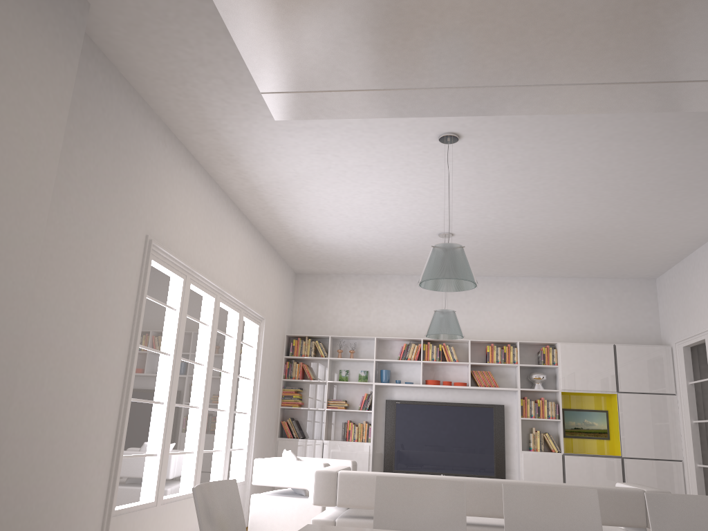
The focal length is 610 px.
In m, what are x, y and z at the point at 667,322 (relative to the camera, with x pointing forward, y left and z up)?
(8.46, -4.33, -0.96)

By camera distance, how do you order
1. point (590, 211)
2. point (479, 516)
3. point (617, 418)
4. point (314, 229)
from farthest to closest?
point (617, 418), point (314, 229), point (590, 211), point (479, 516)

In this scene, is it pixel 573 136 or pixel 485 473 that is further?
pixel 485 473

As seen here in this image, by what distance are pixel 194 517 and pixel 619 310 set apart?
6396 mm

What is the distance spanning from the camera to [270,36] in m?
3.56

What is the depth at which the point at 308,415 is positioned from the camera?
352 inches

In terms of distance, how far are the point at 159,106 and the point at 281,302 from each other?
443cm

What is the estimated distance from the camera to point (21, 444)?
11.0ft

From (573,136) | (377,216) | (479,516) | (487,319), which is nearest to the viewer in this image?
(479,516)

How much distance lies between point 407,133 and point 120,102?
86.2 inches

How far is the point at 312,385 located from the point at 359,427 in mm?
971

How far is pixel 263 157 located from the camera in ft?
18.3

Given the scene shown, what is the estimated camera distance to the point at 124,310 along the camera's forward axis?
4412 millimetres

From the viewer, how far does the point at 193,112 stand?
15.9ft

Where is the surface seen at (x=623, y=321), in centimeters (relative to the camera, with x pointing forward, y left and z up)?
(882, -388, -100)

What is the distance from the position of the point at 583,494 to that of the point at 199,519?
1999 millimetres

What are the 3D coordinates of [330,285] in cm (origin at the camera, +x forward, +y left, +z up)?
(955, 37, -52)

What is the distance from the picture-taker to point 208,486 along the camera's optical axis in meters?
2.41

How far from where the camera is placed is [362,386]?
29.4 ft

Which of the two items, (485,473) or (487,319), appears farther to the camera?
(487,319)

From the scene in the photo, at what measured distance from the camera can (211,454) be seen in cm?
629

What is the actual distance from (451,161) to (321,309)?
4551mm

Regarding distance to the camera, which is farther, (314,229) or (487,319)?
(487,319)
